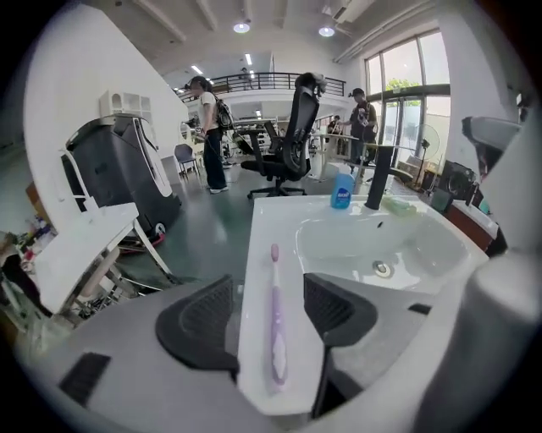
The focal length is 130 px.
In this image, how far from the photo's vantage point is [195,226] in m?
1.087

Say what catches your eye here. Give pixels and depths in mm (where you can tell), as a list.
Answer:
- purple toothbrush [273, 314]
- white sink counter [262, 223]: 276 mm

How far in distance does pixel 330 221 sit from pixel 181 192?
2298 mm

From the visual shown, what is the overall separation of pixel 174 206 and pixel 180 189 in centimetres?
101.0

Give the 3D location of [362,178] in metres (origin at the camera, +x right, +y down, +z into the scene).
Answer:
(1.729, -0.674, 2.010)

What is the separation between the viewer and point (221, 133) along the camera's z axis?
4.573ft

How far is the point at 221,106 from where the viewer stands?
1189 millimetres

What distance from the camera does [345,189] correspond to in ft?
0.939

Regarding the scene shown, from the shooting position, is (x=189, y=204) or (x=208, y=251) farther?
(x=189, y=204)

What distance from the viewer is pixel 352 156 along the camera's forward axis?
69.83 inches

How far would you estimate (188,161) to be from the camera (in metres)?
2.599

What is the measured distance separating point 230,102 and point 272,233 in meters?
6.363

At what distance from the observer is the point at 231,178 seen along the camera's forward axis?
2.313 meters

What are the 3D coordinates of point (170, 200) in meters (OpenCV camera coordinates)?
(-1.036, -0.150, 1.141)

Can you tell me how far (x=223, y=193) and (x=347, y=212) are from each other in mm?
1679

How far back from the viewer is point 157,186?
0.923 meters

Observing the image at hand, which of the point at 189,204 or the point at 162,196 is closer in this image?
the point at 162,196

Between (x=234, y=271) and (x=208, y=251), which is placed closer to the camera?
(x=234, y=271)
